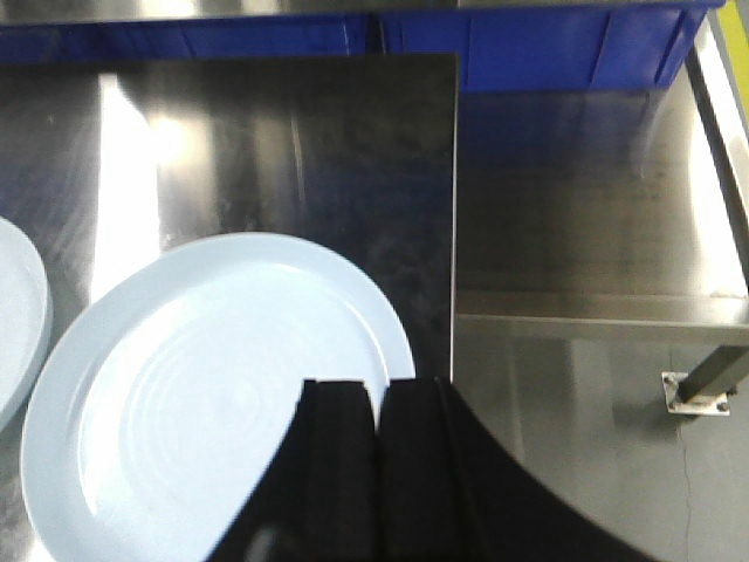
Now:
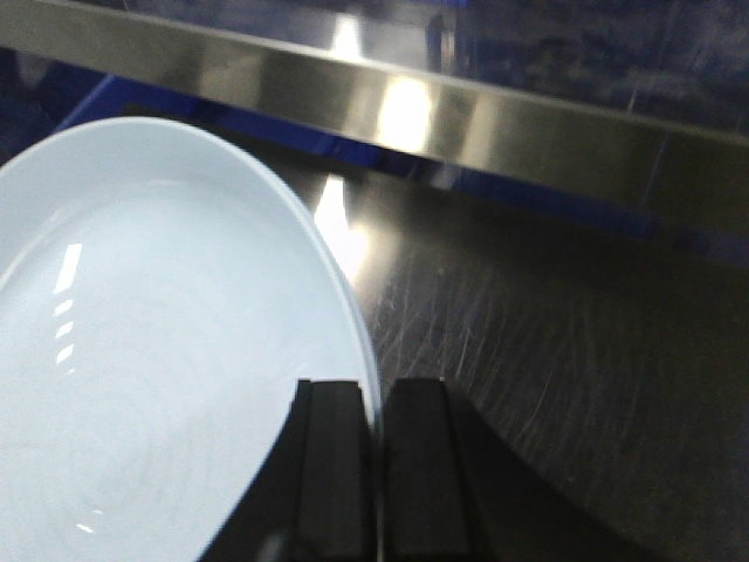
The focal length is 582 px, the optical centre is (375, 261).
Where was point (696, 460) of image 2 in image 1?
[243, 183]
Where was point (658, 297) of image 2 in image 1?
[219, 91]
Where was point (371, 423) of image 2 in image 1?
on the gripper
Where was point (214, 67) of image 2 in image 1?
out of view
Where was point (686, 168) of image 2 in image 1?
out of view
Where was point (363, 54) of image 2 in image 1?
out of view
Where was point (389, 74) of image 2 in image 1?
out of view
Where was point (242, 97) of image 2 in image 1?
out of view
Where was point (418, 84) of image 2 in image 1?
out of view
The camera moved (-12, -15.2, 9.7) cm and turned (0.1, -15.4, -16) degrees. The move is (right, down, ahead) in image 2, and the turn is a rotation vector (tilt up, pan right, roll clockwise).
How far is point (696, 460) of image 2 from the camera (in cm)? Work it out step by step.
Same point in image 1: (243, 183)
Lens distortion: small
With the camera's turn undone = (243, 183) rotated by (-0.1, 15.4, 16) degrees = (425, 174)
Disparity in y = 174 - 460 = -286 px
Pixels from centre = 174 - 261 = -87 px
Depth = (focal length * move down - pixels from centre * move ahead) / disparity = (582 * (-15.2) - (-87) * 9.7) / (-286) = (-8846.4 - (-843.9)) / (-286) = -8002.5 / (-286) = 28.0 cm
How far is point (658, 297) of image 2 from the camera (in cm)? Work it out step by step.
Same point in image 1: (219, 91)
Lens distortion: small
With the camera's turn undone = (219, 91) rotated by (-0.1, 15.4, 16) degrees = (428, 82)
Disparity in x = 428 - 658 = -230 px
Pixels from centre = 428 - 375 = 53 px
Depth = (focal length * move right - pixels from centre * move ahead) / disparity = (582 * (-12) - 53 * 9.7) / (-230) = (-6984 - 514.1) / (-230) = -7498.1 / (-230) = 32.6 cm
